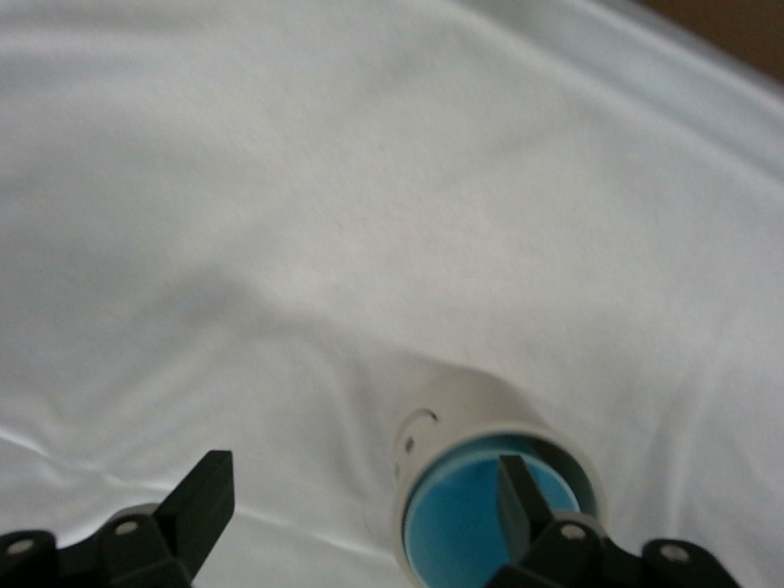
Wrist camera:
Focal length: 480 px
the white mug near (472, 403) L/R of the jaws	right
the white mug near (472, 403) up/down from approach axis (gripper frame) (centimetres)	up by 0.5
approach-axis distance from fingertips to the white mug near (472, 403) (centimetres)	6.9
